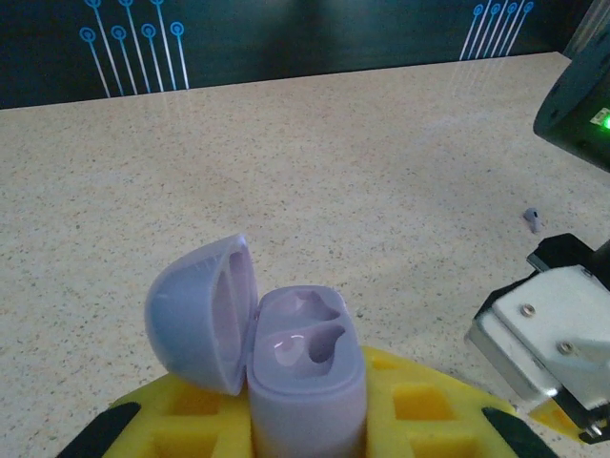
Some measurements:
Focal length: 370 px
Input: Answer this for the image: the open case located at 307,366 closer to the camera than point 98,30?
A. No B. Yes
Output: B
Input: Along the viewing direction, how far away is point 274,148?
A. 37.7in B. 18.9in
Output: B
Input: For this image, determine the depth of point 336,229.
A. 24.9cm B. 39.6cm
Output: B
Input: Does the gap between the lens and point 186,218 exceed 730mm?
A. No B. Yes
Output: A
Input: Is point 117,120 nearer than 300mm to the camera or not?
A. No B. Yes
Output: A
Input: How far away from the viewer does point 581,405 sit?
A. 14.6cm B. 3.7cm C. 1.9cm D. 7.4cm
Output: A
